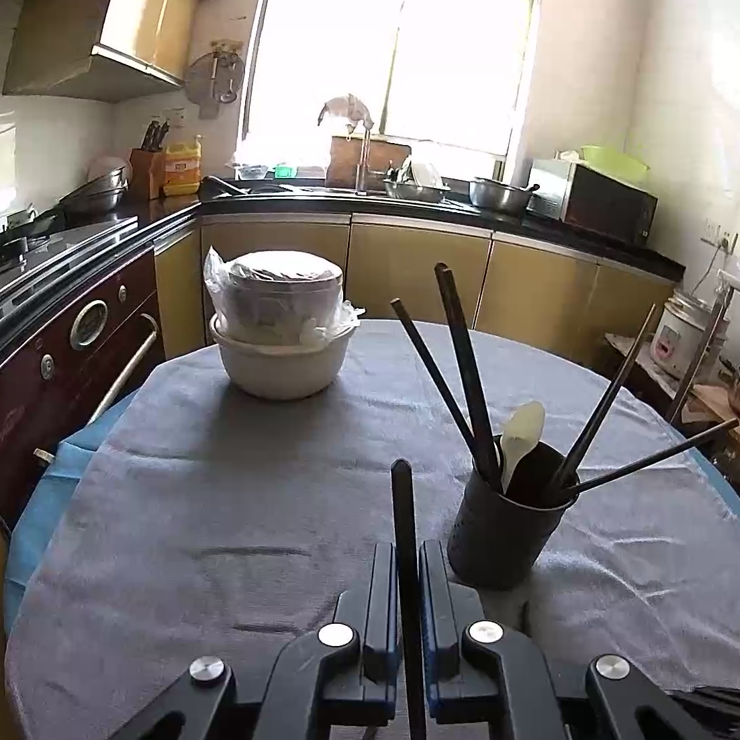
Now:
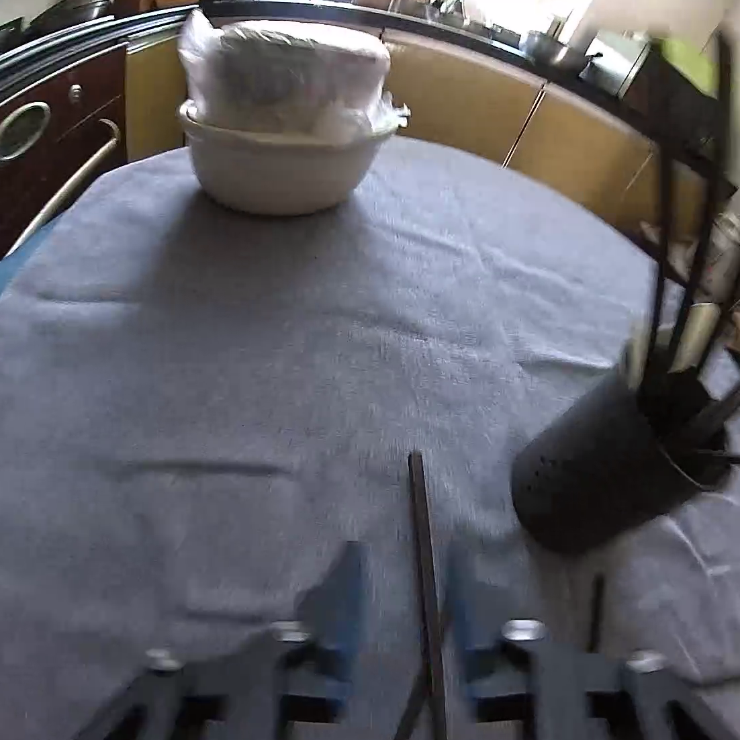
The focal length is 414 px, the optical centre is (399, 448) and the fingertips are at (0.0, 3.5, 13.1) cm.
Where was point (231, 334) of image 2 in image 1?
[262, 477]
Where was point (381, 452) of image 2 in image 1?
[361, 539]
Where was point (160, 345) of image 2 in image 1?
[215, 483]
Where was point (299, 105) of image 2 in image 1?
[287, 324]
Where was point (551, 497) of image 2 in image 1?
[464, 549]
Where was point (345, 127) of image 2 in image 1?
[317, 339]
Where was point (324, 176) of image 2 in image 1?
[312, 370]
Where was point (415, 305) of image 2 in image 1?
[381, 451]
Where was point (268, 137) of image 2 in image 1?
[270, 348]
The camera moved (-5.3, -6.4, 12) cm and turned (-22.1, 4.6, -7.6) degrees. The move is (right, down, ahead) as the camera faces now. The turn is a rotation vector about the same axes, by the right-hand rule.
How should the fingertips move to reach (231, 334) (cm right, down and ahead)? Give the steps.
In image 1: (262, 477)
Lens distortion: too large to triangulate
Depth ~ 21.7 cm
Right of the camera ~ -9.7 cm
Down from the camera ~ -6.6 cm
Offset = (right, down, depth) - fingertips = (-9.7, -6.6, 21.7) - (0.0, 3.5, 13.1) = (-9.7, -10.1, 8.6) cm
If I closed now, would that point be between the fingertips? no
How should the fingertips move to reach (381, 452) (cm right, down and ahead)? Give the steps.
In image 1: (361, 539)
Lens distortion: small
With the camera's turn undone = (361, 539) rotated by (22.1, -4.6, 7.6) degrees = (326, 370)
Disparity in y = 370 - 452 = -82 px
Pixels from centre = 370 - 448 = -78 px
Depth = (focal length * move down - pixels from centre * move ahead) / disparity = (414 * (-6.4) - (-78) * 12) / (-82) = (-2649.6 - (-936)) / (-82) = -1713.6 / (-82) = 20.9 cm
Right of the camera = (x - centre x) * depth / focal length = (381 - 399) * 20.9 / 414 = -0.9 cm
Down from the camera = (y - centre y) * depth / focal length = (452 - 448) * 20.9 / 414 = 0.2 cm
Offset = (right, down, depth) - fingertips = (-0.9, 0.2, 20.9) - (0.0, 3.5, 13.1) = (-0.9, -3.3, 7.8) cm
If I closed now, would that point be between the fingertips? no
